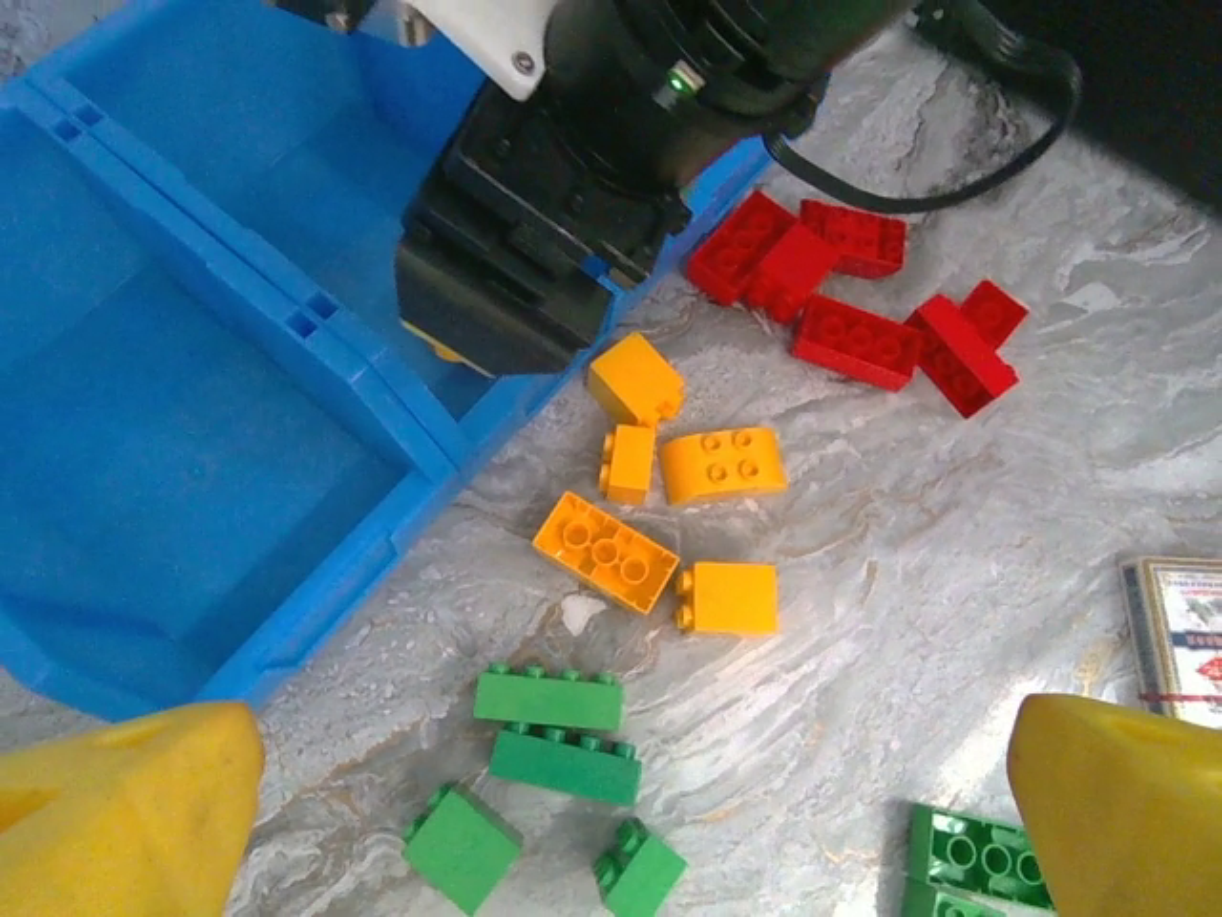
In this photo, the way the green lego at (461, 845) must go, left or right, to reach the blue bin at (235, 440) is left.
Carrying the blue bin at (235, 440) to the small green brick at (541, 755) means a horizontal move to the right in the frame.
The small green brick at (541, 755) is the target; the vertical direction the blue bin at (235, 440) needs to travel in the image is down.
